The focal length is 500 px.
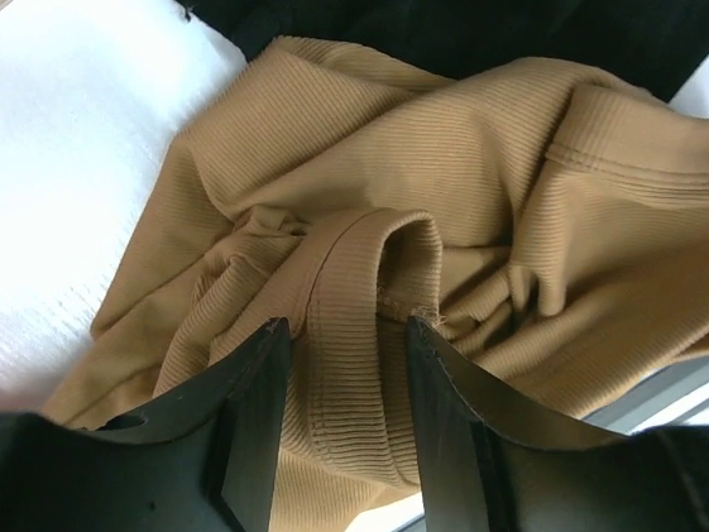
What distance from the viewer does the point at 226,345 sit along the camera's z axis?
0.508ft

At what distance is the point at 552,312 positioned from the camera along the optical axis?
0.581ft

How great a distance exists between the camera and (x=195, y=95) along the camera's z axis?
6.50 inches

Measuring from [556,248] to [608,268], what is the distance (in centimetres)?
3.2

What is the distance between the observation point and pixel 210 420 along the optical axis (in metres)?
0.073

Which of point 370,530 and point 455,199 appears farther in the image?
point 370,530

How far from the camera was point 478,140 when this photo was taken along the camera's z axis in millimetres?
160

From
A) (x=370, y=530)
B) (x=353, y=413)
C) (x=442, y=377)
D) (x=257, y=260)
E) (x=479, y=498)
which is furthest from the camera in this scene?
(x=370, y=530)

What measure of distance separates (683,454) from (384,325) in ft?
0.382

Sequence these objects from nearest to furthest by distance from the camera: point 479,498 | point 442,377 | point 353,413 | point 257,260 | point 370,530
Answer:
point 479,498
point 442,377
point 353,413
point 257,260
point 370,530

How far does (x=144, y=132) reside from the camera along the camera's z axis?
16.6cm

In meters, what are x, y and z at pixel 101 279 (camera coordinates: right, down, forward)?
(-0.095, 0.005, 0.183)

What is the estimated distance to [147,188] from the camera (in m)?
0.173

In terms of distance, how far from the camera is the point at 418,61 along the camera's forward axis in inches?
6.61

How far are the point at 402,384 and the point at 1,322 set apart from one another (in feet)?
0.500

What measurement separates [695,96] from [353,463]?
198mm

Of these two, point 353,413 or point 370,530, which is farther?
point 370,530

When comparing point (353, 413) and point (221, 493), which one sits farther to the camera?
point (353, 413)

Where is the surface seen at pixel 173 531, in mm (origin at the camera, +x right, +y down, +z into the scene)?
(-23, 34, 61)

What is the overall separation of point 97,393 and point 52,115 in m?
0.097

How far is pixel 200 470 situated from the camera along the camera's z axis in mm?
65

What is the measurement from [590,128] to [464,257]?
0.059 metres

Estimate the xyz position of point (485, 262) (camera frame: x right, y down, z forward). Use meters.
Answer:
(0.049, -0.001, 0.185)
